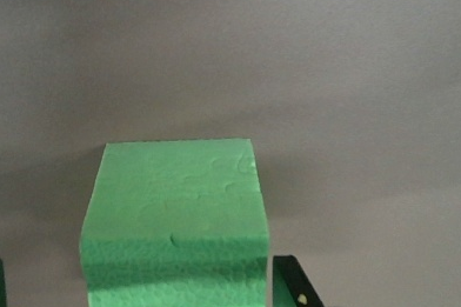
the green block located at (x=179, y=284) z-depth (centimeters):
14.0
sideways move to the green block located at (x=179, y=284) (centimeters; use signs: + is left):
-1.4
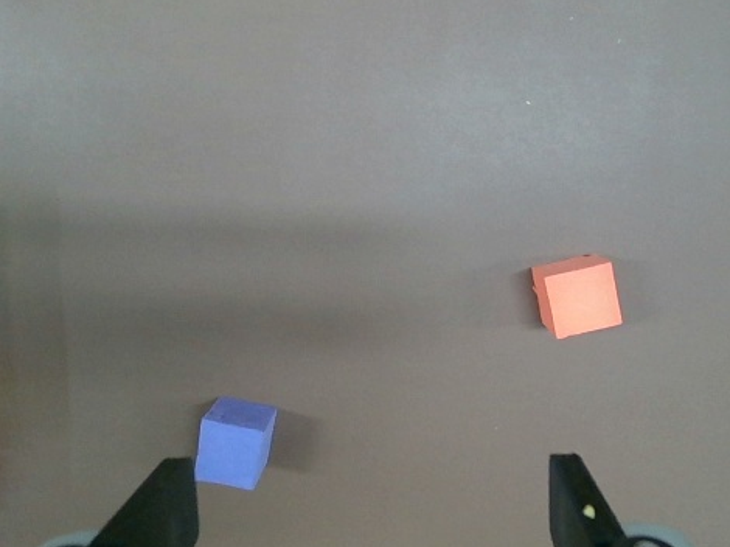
the loose orange-red cube located at (x=578, y=297) z-depth (centimeters):
53.6
sideways move to the loose orange-red cube located at (x=578, y=297) (centimeters; positive means left):
-16.1
